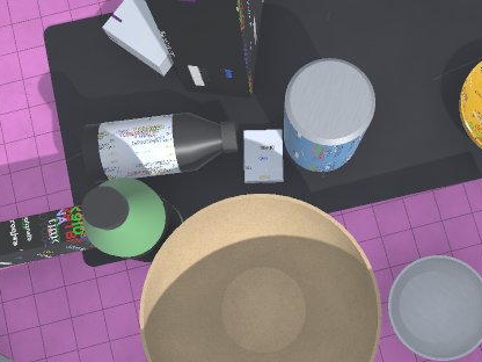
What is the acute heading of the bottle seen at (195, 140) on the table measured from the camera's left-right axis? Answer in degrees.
7°
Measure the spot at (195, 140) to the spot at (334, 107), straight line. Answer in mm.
135 mm
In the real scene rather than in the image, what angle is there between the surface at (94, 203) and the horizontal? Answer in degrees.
0°
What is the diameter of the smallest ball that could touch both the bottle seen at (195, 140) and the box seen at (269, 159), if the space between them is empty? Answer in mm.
6 mm
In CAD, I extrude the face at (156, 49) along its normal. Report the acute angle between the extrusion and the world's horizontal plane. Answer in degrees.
90°
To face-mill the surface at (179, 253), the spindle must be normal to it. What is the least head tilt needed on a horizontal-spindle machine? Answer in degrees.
24°
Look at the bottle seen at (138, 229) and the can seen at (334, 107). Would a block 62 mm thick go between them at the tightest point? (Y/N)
Y
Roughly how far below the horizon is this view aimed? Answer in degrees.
78°
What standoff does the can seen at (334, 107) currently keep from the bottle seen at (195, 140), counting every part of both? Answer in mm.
46 mm
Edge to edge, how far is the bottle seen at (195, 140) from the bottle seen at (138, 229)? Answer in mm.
18 mm
